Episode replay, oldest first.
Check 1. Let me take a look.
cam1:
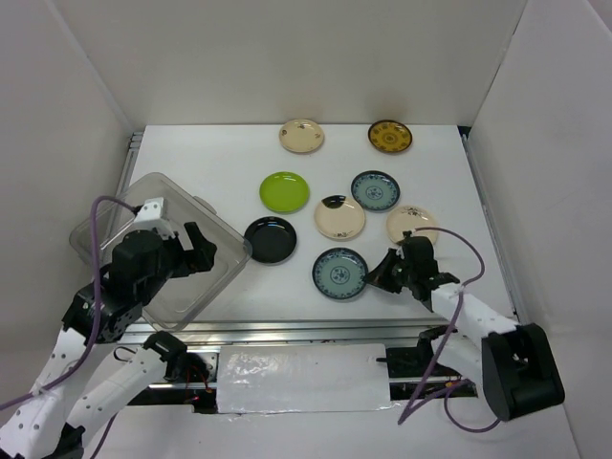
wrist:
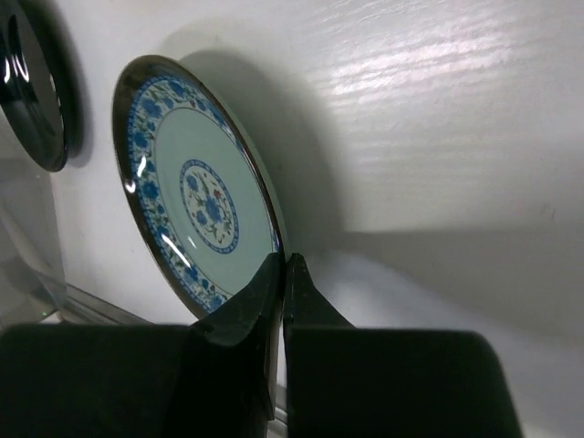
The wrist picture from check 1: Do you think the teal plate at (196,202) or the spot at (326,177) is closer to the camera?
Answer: the spot at (326,177)
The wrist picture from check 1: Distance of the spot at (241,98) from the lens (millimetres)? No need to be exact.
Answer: around 161 millimeters
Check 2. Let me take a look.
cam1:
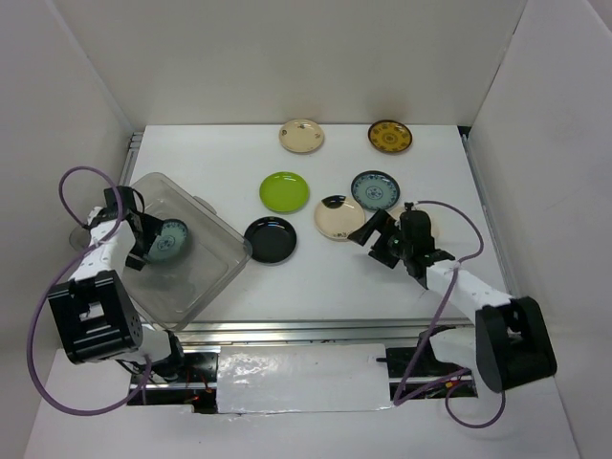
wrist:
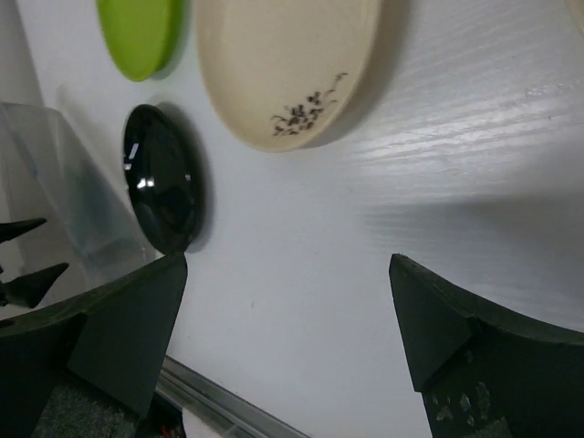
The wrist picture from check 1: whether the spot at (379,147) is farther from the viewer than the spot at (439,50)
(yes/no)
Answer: yes
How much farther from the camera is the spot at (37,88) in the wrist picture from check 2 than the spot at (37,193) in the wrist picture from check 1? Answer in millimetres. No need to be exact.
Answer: 343 millimeters
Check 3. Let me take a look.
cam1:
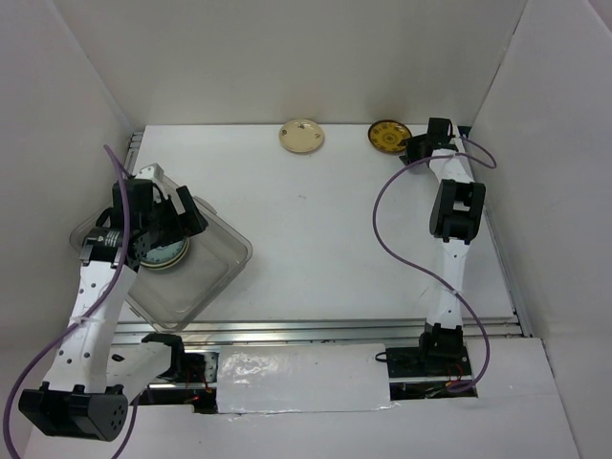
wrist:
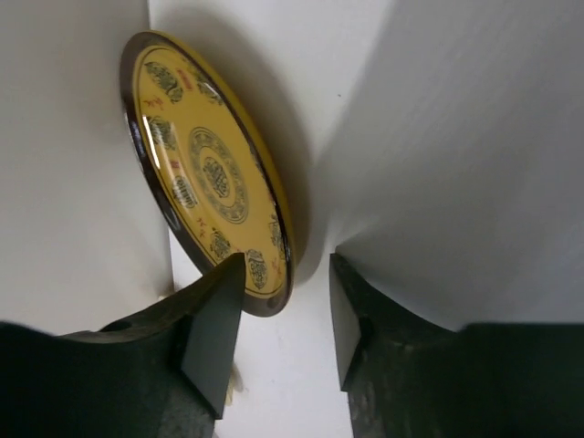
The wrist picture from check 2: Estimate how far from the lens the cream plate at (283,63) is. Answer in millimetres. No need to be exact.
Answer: around 219 millimeters
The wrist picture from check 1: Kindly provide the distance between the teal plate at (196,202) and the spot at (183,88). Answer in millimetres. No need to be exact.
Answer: around 63 millimeters
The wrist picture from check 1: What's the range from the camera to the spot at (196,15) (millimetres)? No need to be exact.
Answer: around 161 millimeters
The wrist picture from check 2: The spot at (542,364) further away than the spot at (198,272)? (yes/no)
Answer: no
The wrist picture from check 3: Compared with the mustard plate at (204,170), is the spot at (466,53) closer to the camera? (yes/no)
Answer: yes
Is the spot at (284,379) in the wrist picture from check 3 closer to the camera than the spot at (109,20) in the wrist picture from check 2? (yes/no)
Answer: yes
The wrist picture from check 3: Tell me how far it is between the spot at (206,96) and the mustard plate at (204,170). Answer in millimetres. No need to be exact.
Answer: around 54 millimeters
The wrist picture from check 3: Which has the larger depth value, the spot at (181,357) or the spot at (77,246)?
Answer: the spot at (77,246)
